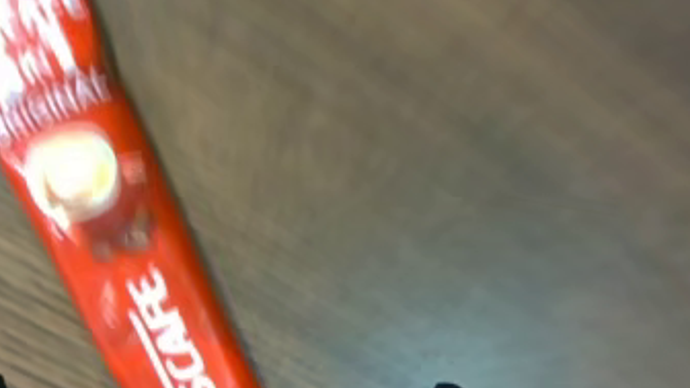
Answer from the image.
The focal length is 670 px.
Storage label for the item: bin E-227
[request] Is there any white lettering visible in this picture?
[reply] Yes, there is
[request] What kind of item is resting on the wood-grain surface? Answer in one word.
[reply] Sachet
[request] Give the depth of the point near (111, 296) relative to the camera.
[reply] approx. 14.1 cm
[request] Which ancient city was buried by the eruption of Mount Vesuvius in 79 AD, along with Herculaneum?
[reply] Pompeii
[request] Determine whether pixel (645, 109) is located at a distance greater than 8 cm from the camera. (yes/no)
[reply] yes
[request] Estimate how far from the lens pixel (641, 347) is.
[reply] approx. 20.4 cm
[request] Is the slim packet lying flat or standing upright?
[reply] Lying flat
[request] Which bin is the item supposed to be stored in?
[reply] Bin E-227
